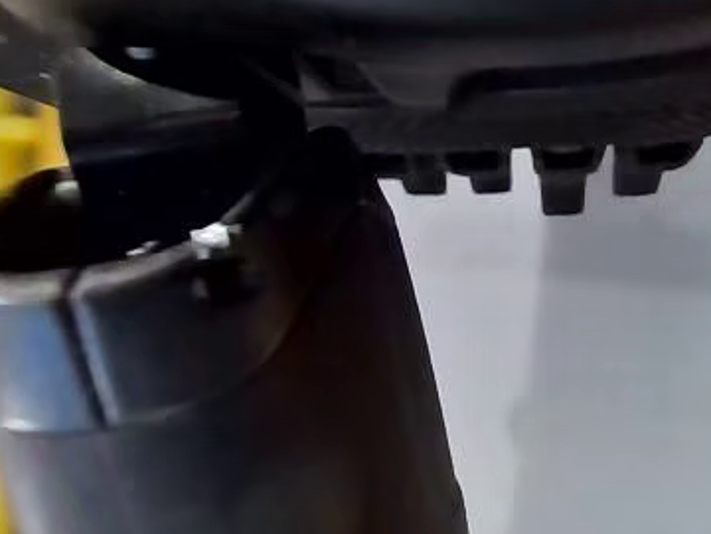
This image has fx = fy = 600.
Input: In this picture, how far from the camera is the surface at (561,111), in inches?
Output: 2.8 in
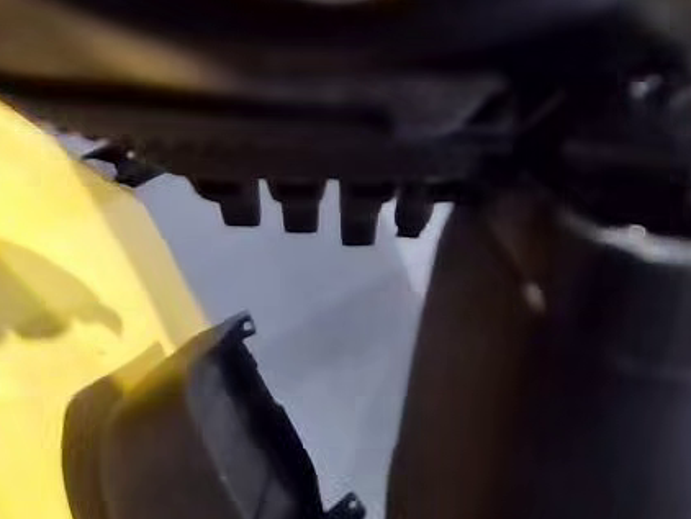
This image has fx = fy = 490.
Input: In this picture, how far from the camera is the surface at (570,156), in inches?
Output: 2.0 in
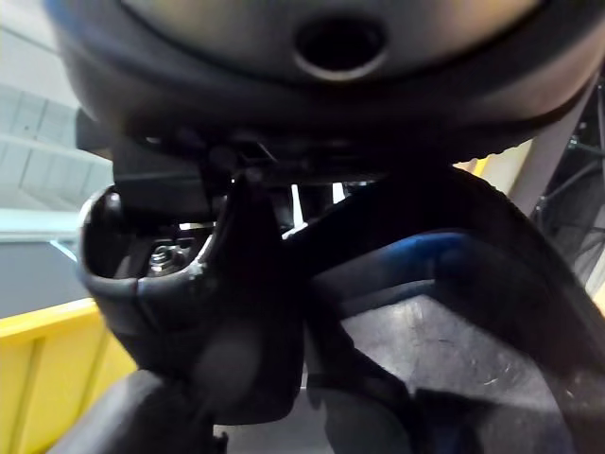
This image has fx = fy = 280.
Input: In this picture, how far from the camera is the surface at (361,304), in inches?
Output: 2.7 in
